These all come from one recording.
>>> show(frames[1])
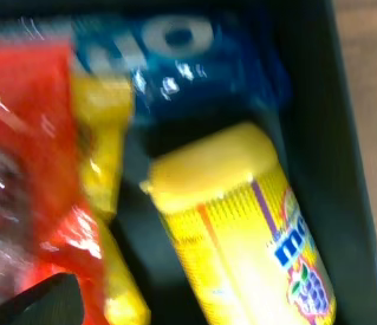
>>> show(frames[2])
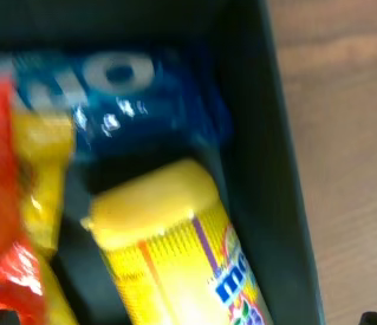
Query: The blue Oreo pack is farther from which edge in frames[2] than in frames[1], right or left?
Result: Right
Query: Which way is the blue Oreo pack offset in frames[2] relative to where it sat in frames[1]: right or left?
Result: Left
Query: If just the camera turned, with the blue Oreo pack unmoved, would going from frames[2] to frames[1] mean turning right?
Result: No
